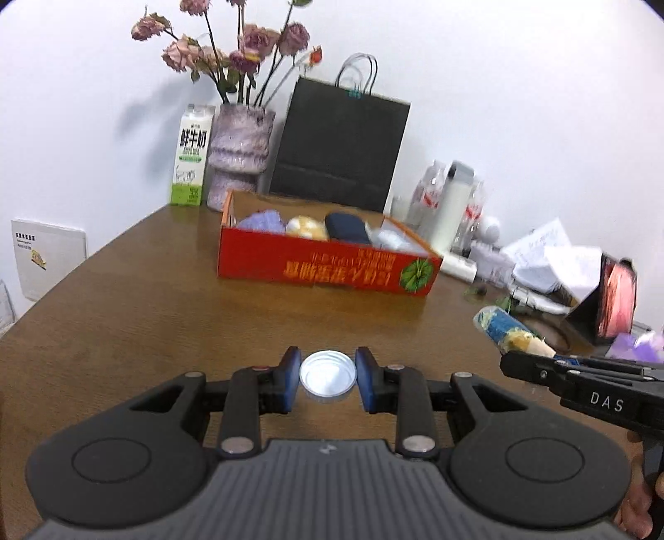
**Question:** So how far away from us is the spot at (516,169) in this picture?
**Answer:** Estimated at 75.4 cm.

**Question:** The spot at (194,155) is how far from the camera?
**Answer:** 60.0 cm from the camera.

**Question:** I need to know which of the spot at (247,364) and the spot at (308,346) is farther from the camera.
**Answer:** The spot at (308,346) is more distant.

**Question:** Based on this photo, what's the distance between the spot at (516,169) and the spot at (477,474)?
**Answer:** Around 94.8 cm.

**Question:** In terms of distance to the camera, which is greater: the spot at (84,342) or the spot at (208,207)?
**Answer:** The spot at (208,207) lies farther out.

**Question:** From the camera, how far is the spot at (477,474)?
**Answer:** Estimated at 4.6 cm.

